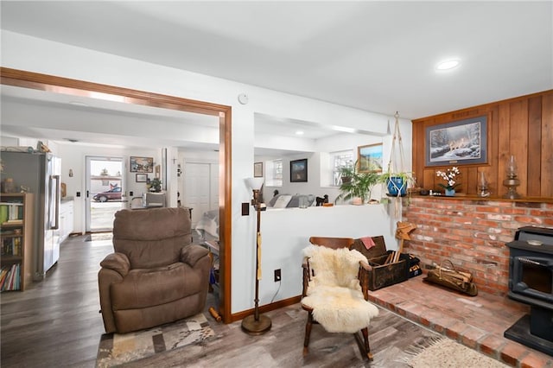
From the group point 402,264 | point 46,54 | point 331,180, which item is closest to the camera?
point 46,54

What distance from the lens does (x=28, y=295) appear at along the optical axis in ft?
9.78

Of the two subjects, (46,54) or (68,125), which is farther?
(68,125)

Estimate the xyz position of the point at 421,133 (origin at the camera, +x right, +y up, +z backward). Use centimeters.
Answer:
(221, 77, -388)

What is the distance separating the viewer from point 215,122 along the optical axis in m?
4.34

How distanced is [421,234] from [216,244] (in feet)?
9.52

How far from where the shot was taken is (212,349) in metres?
2.07

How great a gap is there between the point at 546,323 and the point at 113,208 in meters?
9.33

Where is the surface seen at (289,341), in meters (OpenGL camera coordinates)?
(0.12, -1.36, -2.18)

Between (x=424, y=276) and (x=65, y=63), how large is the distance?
450 centimetres

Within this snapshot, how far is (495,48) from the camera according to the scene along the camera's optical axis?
189cm

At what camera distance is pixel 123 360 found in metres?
1.93

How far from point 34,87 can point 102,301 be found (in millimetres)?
1788

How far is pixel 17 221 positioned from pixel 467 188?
583 cm

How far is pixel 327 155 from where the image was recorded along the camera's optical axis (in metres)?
5.95

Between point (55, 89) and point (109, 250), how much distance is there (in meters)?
3.91

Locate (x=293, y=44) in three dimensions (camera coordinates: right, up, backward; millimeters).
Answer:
(123, 1017, -1849)

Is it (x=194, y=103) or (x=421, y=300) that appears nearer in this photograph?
(x=194, y=103)

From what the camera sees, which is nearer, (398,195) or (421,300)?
(421,300)

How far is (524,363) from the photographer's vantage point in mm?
1858

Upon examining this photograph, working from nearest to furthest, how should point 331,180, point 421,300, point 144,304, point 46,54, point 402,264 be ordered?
point 46,54, point 144,304, point 421,300, point 402,264, point 331,180

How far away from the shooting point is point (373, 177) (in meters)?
3.58

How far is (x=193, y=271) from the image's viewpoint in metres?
2.55
